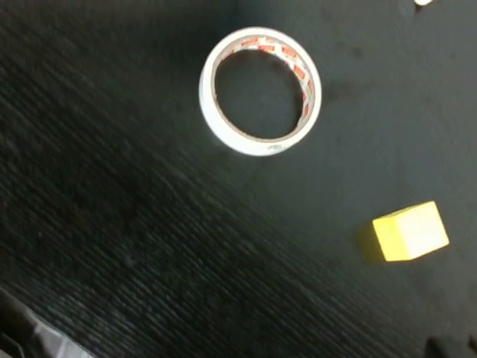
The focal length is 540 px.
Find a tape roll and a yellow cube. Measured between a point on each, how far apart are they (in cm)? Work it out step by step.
Tape roll: pixel (260, 89), depth: about 43.2 cm
Yellow cube: pixel (409, 230), depth: about 41.7 cm
Gap in the image plane: about 15.8 cm
Depth gap = 43.2 - 41.7 = 1.5 cm
Straight-line distance = sqrt(gap in the image plane^2 + depth gap^2) = sqrt(15.8^2 + 1.5^2) = 15.9 cm
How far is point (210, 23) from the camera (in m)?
0.425
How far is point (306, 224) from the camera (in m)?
0.434
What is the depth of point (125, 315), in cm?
38.8
